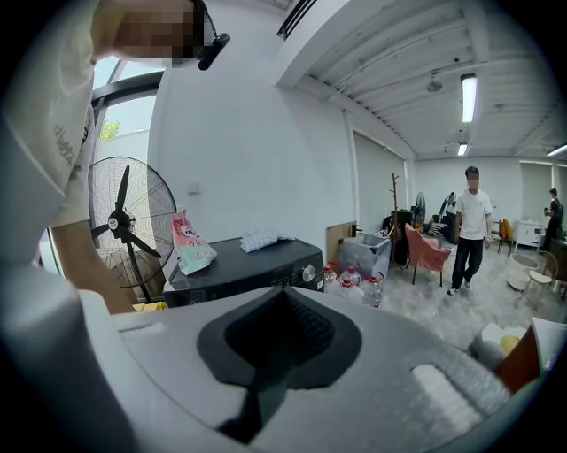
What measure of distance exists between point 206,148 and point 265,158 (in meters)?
0.50

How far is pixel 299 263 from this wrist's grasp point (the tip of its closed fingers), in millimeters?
383

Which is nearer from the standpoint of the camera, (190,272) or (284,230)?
(190,272)

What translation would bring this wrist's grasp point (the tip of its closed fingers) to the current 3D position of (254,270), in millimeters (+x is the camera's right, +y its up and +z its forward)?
(-89, -98, 312)

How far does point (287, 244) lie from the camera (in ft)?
2.09

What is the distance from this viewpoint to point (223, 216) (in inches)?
40.59

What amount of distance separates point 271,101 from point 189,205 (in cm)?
125.7

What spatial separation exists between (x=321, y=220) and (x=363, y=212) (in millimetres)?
1224

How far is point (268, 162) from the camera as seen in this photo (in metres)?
1.15

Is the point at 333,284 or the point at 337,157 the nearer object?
the point at 333,284

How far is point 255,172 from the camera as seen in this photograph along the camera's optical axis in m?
1.11

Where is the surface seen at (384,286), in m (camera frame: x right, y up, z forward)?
(1.487, -0.931, 1.627)

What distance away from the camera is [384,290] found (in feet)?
5.08

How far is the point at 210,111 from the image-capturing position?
843 mm

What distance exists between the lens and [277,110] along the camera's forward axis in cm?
111.0

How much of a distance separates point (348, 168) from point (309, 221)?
0.98 m

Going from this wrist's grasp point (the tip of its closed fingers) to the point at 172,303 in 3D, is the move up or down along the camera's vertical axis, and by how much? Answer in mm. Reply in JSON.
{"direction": "down", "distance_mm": 176}

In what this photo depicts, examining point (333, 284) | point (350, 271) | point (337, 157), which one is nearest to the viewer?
point (333, 284)

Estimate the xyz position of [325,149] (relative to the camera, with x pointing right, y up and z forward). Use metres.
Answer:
(0.490, 0.891, 1.437)

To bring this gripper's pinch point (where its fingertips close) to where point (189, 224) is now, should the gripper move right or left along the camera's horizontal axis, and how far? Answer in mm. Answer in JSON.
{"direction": "left", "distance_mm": 359}

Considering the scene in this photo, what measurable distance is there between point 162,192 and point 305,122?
58.39 inches

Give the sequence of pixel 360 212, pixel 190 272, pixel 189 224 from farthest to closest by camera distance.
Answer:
1. pixel 360 212
2. pixel 189 224
3. pixel 190 272

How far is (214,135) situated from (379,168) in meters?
3.03

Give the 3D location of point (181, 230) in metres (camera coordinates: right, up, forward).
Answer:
(-0.360, -0.023, 0.401)

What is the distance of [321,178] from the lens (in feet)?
4.74

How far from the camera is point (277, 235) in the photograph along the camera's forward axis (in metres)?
0.66

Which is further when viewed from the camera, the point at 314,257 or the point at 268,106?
the point at 268,106
